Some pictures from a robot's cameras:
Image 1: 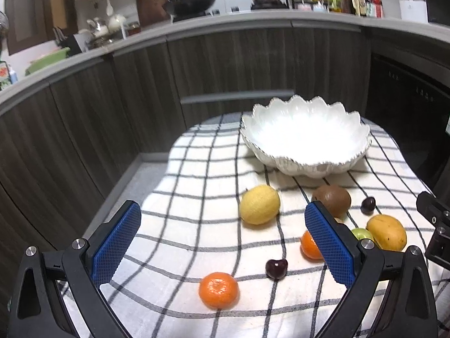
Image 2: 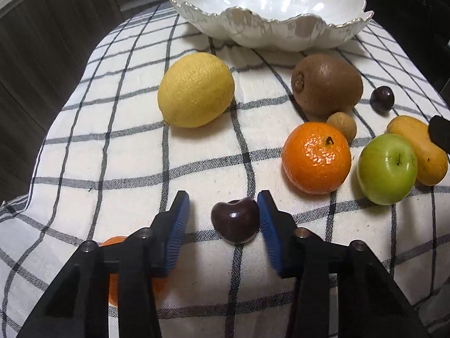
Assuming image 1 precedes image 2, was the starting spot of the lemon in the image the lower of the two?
yes

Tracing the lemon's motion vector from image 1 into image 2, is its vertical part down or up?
up

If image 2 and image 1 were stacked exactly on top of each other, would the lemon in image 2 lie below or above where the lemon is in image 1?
above

